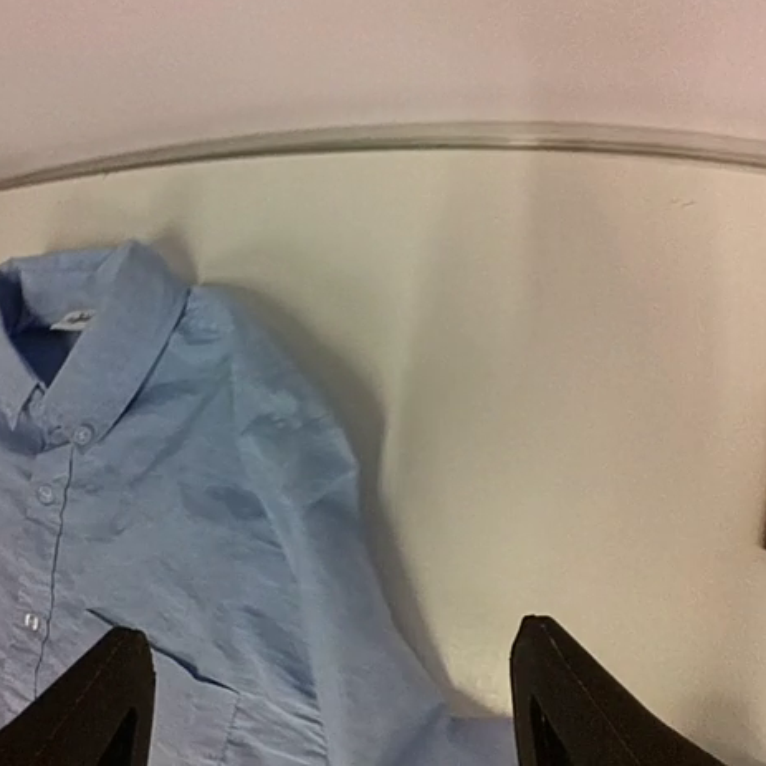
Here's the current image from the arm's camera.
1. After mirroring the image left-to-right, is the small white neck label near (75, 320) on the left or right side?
Right.
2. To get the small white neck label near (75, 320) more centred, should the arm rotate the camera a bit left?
Yes.
